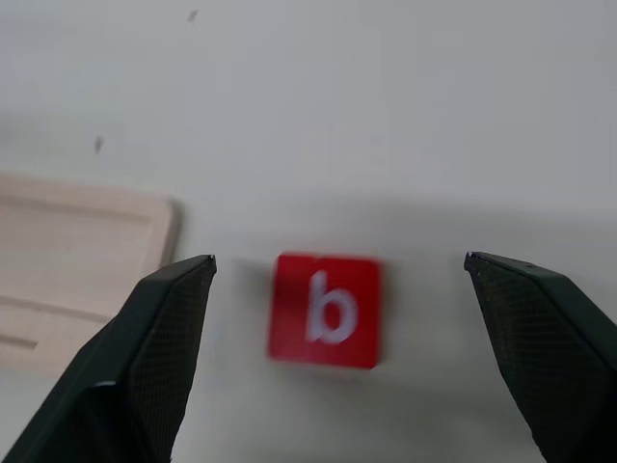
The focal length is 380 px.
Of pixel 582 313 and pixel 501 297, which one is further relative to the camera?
pixel 501 297

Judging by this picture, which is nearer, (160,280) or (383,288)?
(160,280)

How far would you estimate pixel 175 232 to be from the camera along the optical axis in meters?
0.136

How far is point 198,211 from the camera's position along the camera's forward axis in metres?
0.138

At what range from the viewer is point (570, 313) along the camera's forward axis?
6.6cm

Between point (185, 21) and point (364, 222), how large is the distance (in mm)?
122

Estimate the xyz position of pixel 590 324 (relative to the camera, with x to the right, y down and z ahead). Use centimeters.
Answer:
(4.9, 1.6, 6.4)

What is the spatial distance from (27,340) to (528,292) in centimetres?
14.9

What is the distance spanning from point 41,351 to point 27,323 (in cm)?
1.1

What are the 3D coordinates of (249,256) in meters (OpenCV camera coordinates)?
(-0.019, 0.008, 0.131)

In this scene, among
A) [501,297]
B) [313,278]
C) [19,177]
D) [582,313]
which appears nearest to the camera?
[582,313]

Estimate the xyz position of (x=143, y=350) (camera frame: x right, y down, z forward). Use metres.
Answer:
(-0.026, 0.019, 0.060)

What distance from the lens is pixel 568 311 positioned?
0.219 ft

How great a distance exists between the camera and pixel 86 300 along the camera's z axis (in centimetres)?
12.8

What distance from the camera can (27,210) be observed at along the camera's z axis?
5.53 inches

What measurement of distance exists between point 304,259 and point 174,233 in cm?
4.9

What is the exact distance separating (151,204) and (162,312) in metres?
0.080

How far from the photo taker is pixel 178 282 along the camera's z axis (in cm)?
7.7

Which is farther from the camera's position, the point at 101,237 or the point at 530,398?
the point at 101,237

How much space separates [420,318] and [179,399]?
7.6cm

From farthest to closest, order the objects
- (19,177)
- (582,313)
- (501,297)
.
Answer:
(19,177) > (501,297) > (582,313)

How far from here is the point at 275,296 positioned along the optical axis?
11.6 centimetres

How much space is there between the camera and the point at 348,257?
12.8 cm
